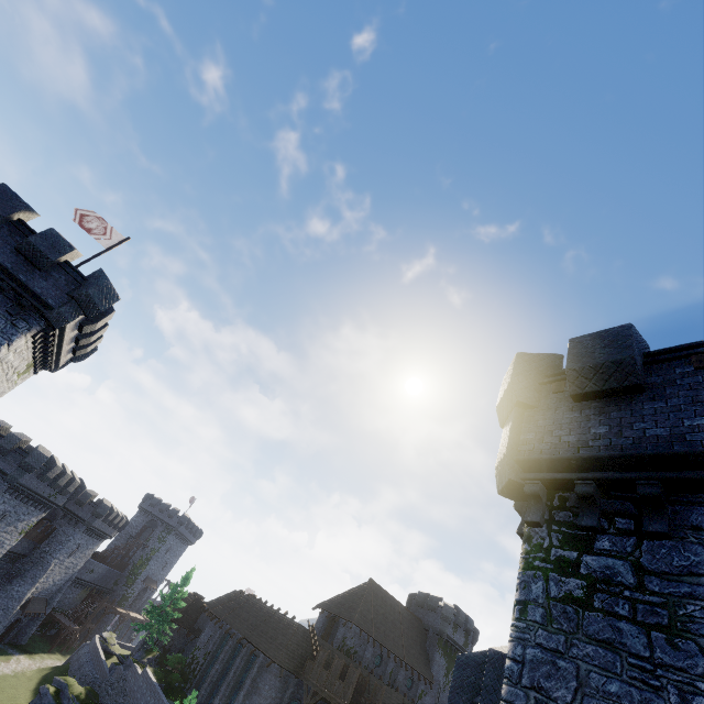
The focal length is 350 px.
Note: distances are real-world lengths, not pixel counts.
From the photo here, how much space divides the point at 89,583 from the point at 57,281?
64905mm

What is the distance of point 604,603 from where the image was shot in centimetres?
562

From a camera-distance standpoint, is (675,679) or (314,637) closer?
(675,679)

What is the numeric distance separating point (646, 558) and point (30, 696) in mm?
58974

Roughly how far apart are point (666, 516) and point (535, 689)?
3452 millimetres

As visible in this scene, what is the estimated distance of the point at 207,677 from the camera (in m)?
33.6

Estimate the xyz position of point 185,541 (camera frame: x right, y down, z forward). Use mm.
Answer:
(-36277, 41306, 76625)

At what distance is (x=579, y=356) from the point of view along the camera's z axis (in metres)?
8.45

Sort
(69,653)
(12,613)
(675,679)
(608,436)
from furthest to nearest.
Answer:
1. (69,653)
2. (12,613)
3. (608,436)
4. (675,679)

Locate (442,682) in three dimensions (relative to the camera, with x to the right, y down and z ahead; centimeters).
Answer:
(1141, 4155, 4425)

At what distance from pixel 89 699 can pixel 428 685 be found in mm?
36262

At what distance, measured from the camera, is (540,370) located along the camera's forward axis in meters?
9.66

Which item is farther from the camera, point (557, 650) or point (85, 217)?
point (85, 217)

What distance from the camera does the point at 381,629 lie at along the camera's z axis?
40844 millimetres

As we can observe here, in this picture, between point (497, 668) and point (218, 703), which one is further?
point (218, 703)

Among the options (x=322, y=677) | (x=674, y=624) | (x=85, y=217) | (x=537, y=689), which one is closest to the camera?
(x=674, y=624)

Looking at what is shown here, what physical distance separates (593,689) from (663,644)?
46.1 inches

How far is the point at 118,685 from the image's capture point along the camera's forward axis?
3425 centimetres

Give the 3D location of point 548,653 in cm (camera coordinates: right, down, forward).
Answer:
(313, 482, 562)

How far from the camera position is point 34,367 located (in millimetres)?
21922

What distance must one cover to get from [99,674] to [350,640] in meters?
27.7

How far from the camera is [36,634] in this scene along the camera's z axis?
168 ft

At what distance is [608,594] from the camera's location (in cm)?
567
